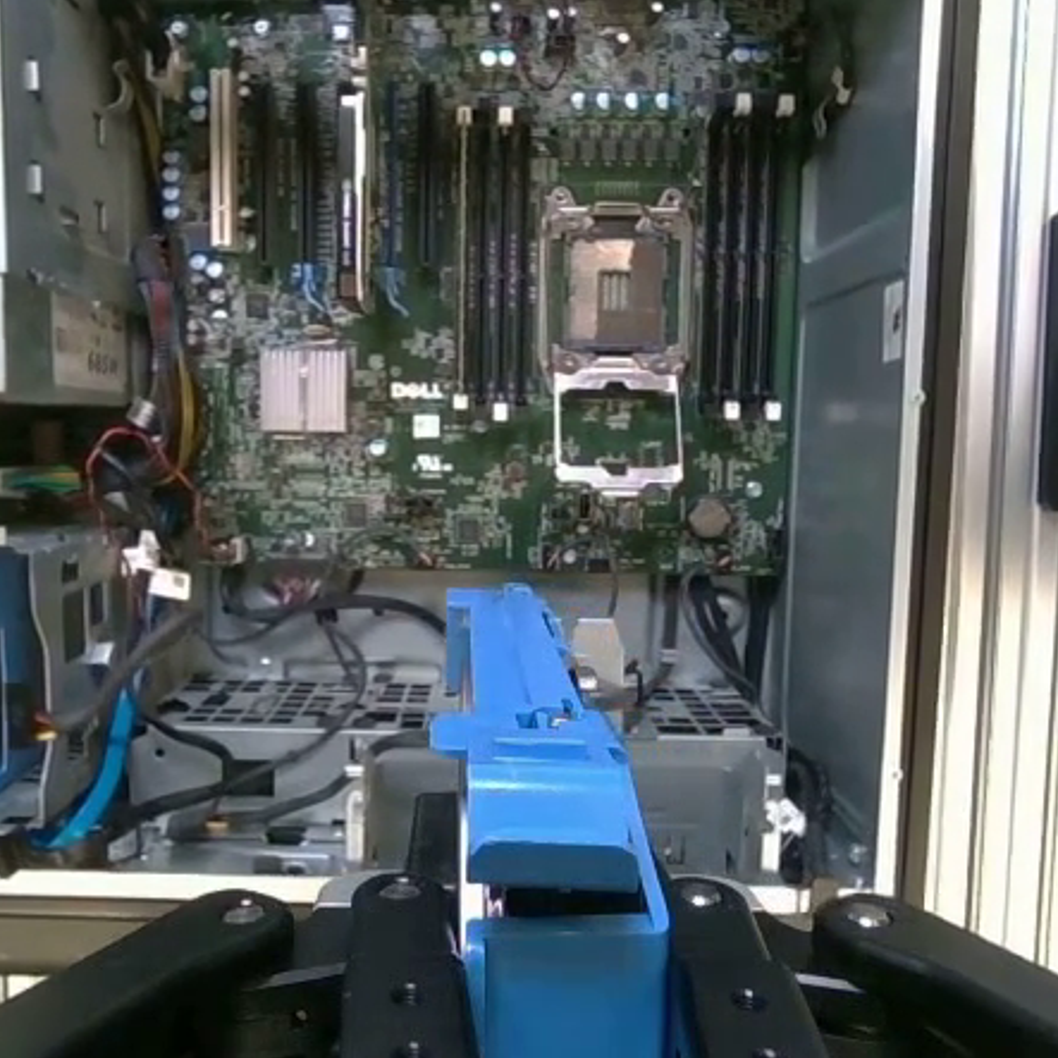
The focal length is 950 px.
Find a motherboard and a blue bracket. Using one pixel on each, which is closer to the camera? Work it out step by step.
Motherboard: at (486, 225), depth ~ 47.8 cm
Blue bracket: at (567, 989), depth ~ 10.2 cm
Comparison: 10.2 < 47.8
Closer: blue bracket
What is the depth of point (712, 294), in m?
0.480
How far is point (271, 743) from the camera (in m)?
0.431
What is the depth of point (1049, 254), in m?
0.497
